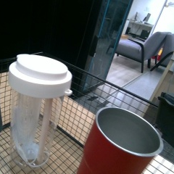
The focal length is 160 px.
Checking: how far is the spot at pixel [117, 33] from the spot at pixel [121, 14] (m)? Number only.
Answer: 0.20
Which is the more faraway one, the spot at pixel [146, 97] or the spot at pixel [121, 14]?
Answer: spot at pixel [146, 97]
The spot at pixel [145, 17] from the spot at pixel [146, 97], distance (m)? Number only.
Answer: 3.10
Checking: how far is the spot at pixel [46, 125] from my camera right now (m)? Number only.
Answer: 0.21
